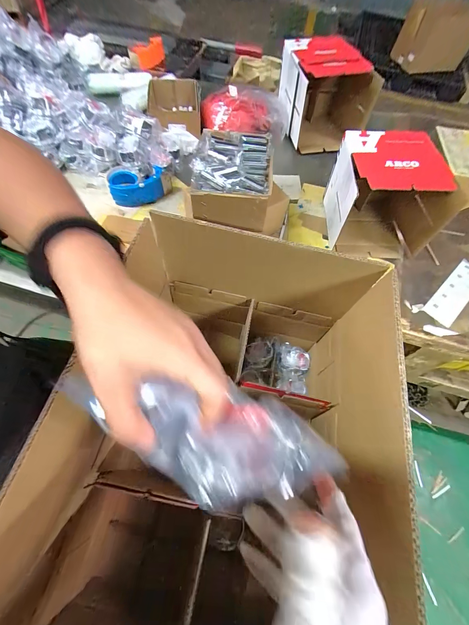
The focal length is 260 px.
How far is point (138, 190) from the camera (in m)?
0.664
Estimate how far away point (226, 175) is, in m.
0.485
